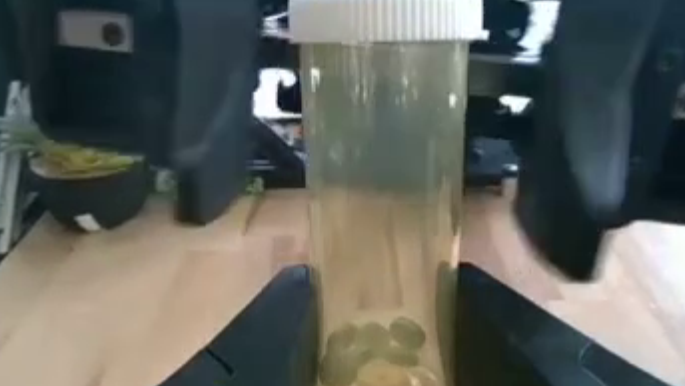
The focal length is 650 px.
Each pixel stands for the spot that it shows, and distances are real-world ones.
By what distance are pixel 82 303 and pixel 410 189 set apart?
405 mm

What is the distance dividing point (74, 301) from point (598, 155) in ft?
1.40

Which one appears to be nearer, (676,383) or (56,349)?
(676,383)

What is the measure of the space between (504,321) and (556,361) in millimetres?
11

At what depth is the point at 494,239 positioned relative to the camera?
510mm

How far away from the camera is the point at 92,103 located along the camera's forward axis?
156mm

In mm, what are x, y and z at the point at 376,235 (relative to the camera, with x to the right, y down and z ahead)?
(5, 6, 94)

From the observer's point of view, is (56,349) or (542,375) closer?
(542,375)

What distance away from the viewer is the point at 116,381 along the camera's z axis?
14.76 inches

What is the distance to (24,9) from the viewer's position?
14.7 cm

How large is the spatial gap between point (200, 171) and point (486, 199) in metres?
0.49

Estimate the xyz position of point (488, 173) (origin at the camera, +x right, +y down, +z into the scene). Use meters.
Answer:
(0.129, -0.018, 0.579)

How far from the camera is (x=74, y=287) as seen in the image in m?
0.46

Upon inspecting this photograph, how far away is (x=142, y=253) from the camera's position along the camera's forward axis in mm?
499

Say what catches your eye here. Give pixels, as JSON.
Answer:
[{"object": "clear yellowish medicine bottle", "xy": [382, 221]}]

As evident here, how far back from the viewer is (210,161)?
3.97 inches

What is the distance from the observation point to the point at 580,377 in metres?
0.07

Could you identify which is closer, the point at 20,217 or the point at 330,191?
the point at 330,191
